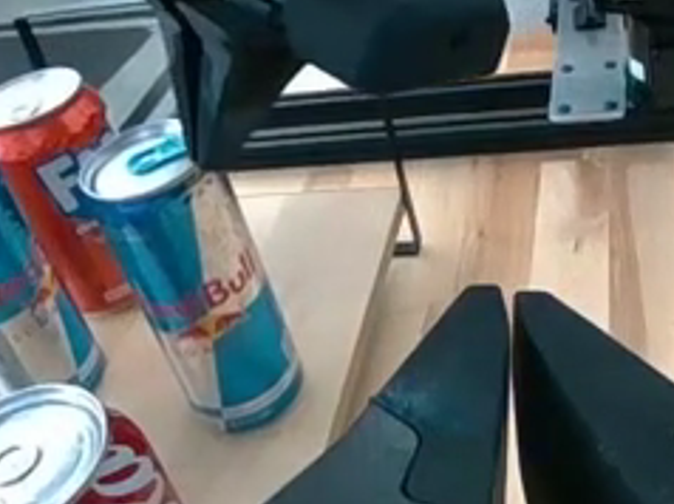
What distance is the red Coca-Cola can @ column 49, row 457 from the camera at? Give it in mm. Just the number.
251
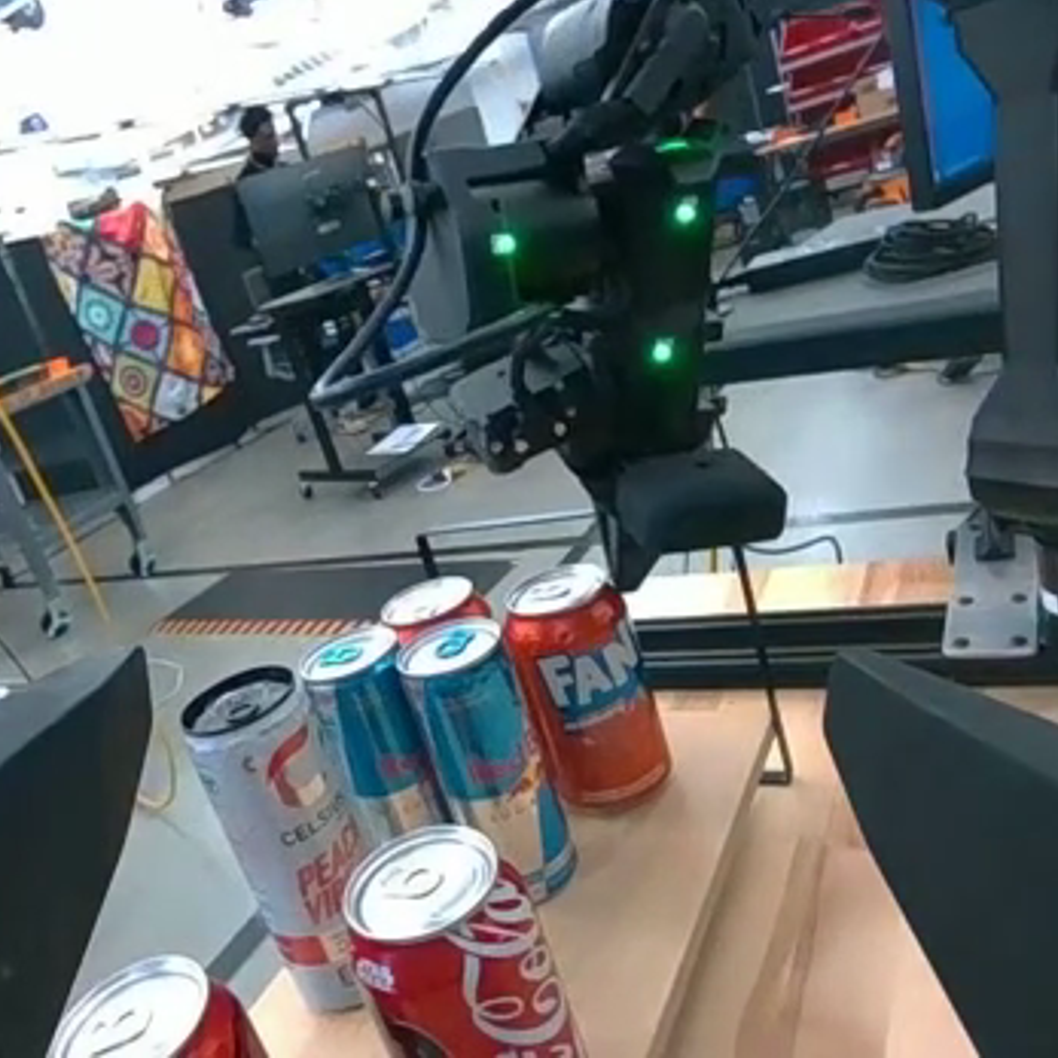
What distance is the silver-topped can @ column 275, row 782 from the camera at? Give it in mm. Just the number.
417
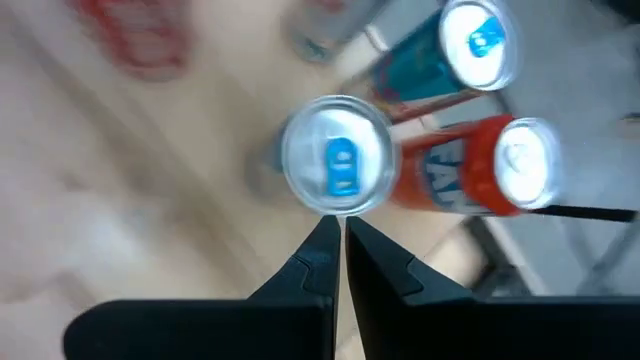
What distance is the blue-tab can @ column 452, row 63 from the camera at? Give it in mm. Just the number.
160
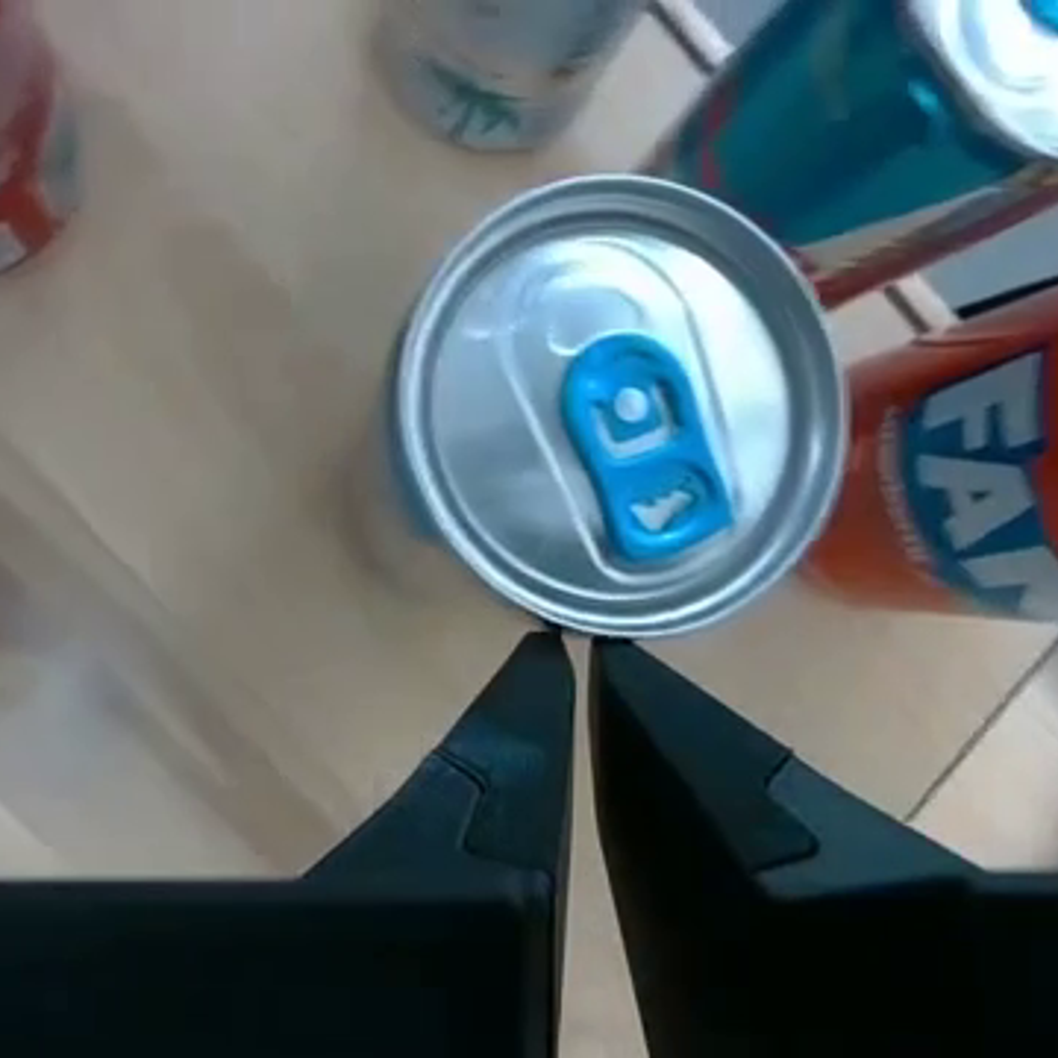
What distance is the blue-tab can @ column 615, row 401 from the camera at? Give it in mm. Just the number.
104
